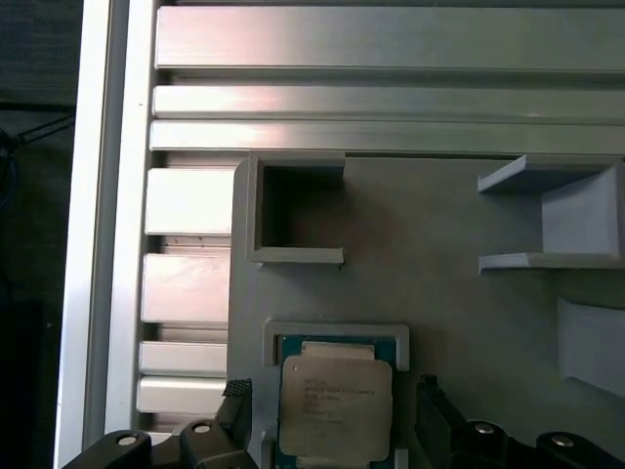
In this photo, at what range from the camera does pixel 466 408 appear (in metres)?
0.16

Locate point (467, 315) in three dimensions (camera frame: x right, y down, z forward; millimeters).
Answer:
(67, 33, 165)

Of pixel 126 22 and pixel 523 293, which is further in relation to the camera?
pixel 126 22

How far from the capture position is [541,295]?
16.4 centimetres

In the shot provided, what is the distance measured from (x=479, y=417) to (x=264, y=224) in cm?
12.1

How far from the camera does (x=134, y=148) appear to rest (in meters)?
0.18

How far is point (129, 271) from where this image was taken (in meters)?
0.18

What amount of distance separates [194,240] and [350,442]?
109 millimetres

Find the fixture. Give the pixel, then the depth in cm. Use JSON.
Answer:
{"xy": [439, 293], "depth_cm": 16.6}

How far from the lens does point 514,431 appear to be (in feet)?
0.53

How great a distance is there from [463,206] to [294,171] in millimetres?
78

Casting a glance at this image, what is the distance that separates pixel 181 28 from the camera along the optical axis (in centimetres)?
18.5

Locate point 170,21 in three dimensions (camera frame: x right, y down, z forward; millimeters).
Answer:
(-68, -105, 185)

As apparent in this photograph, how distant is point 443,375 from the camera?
0.16m

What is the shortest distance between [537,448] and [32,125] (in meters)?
1.25

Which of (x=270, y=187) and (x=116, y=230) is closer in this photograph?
(x=270, y=187)

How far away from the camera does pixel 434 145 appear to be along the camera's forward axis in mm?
177

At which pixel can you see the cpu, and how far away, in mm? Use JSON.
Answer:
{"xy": [336, 414], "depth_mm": 148}

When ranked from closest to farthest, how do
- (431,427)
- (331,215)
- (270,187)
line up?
(431,427)
(270,187)
(331,215)
